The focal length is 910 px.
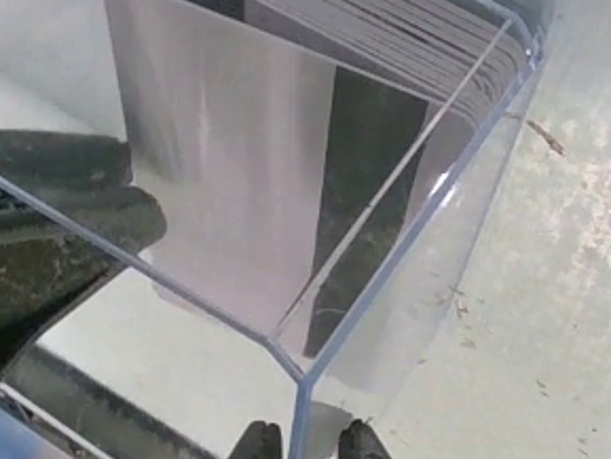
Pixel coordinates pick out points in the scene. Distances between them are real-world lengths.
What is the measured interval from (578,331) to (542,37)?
64 mm

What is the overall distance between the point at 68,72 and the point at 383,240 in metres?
0.099

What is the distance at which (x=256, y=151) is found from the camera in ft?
0.475

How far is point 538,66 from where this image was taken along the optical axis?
131mm

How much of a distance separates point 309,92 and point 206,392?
0.202 m

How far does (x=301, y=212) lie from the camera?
15.0 centimetres

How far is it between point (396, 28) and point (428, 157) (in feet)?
0.058

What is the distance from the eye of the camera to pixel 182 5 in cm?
13.5

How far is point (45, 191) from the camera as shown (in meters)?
0.140

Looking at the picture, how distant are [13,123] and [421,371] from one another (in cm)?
12.6

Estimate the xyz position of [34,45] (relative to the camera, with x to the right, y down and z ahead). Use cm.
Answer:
(-6.1, -4.1, 21.0)

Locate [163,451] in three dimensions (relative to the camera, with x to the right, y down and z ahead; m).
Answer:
(-0.063, 0.099, 0.397)

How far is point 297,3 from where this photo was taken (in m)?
0.126

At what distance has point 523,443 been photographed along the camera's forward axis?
0.210m

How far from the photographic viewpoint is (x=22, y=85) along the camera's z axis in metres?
0.227

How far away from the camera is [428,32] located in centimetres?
12.4

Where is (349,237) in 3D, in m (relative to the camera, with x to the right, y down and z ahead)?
(0.007, 0.002, 0.148)
